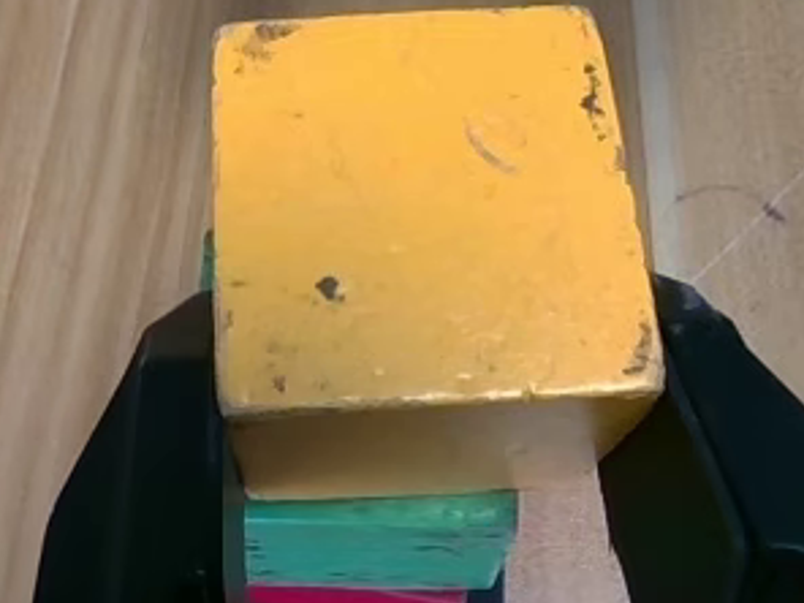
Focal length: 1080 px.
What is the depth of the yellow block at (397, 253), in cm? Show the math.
Real span: about 3.7 cm
Endpoints: (215, 263), (638, 242)
Apparent span = sqrt((638 - 215)^2 + (263 - 242)^2) = 424 px
Depth = focal length * real span / apparent span = 1080 * 3.7 / 424 = 9.4 cm
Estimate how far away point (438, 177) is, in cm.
9.7
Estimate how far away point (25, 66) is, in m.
0.262
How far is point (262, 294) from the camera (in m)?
0.094
